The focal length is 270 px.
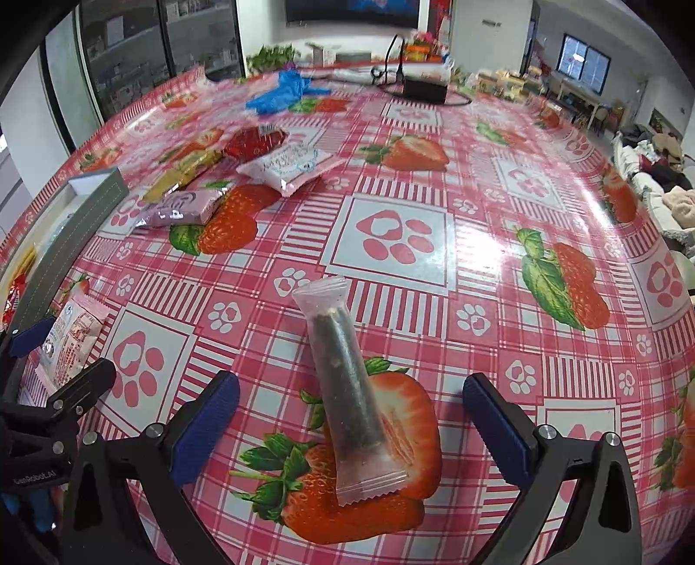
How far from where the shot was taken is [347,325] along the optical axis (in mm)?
114

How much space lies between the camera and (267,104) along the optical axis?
27.5cm

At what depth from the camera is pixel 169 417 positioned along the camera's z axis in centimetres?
9.9

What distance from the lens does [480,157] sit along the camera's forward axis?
0.223m

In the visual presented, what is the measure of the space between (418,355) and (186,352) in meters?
0.115

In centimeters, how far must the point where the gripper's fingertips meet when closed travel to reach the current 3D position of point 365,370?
2.5

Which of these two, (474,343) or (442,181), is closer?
(474,343)

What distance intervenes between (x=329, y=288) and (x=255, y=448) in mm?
82

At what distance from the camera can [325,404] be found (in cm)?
10.1

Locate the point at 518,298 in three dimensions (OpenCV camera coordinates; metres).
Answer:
(0.098, 0.001, 0.135)

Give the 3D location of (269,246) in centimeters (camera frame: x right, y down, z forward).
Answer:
(-4.8, -3.0, 15.3)

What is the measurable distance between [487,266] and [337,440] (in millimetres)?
127

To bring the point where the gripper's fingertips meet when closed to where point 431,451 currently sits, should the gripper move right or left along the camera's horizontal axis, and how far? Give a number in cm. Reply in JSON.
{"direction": "right", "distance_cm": 3.3}

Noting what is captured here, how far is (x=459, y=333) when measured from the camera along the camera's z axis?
0.124 m

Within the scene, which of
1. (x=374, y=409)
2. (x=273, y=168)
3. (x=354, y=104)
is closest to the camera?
(x=374, y=409)

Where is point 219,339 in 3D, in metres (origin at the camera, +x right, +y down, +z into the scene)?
(-0.065, 0.021, 0.121)

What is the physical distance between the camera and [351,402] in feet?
0.313

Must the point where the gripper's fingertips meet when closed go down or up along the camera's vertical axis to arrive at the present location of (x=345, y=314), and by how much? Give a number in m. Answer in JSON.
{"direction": "up", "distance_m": 0.029}

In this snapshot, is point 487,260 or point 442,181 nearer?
point 487,260

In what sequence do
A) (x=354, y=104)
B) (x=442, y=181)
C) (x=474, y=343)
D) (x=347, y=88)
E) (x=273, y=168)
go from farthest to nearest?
(x=347, y=88), (x=354, y=104), (x=442, y=181), (x=273, y=168), (x=474, y=343)

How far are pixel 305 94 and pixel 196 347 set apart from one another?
1.319 feet

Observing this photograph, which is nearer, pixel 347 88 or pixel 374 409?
pixel 374 409

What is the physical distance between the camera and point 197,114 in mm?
330

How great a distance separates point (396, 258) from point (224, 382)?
0.355ft

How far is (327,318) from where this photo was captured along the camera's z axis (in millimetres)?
114

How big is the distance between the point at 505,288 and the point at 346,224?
10.4 cm

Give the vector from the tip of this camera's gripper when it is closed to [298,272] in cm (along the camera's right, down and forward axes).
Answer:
(-2.9, -4.9, 1.4)
